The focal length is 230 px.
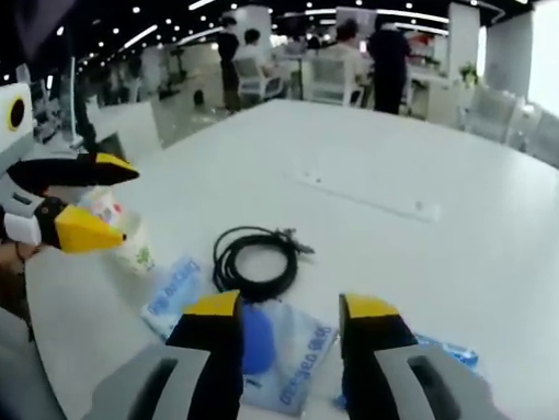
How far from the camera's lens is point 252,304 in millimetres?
248

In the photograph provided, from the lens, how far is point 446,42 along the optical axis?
3066 millimetres

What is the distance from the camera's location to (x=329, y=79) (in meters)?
2.207

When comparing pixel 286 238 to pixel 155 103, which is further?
pixel 155 103

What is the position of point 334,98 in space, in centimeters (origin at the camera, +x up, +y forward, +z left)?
(121.7, 228.4, -60.0)

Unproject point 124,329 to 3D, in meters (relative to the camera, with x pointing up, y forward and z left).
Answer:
(-0.157, 0.221, 0.200)

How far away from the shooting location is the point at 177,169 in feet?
1.797

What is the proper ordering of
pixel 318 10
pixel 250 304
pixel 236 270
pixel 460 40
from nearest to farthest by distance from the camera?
1. pixel 250 304
2. pixel 236 270
3. pixel 460 40
4. pixel 318 10

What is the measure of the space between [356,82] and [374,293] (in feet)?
8.538

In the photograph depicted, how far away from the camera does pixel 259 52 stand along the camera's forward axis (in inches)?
94.02

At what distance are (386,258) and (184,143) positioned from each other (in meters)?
0.671

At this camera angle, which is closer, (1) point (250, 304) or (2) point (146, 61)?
(1) point (250, 304)

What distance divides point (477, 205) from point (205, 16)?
6096 mm

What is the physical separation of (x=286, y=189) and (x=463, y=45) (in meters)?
5.553

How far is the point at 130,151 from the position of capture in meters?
1.681

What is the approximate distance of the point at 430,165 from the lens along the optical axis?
470 millimetres

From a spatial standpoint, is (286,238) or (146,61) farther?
(146,61)

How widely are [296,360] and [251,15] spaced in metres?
5.369

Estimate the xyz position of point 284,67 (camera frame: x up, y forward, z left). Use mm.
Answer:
(2226, 3164, -59)

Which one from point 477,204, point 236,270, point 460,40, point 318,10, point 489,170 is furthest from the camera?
point 318,10

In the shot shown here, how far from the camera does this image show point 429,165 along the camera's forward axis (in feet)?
1.542

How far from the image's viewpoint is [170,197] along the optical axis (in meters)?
0.446

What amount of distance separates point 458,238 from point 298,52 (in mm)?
3636
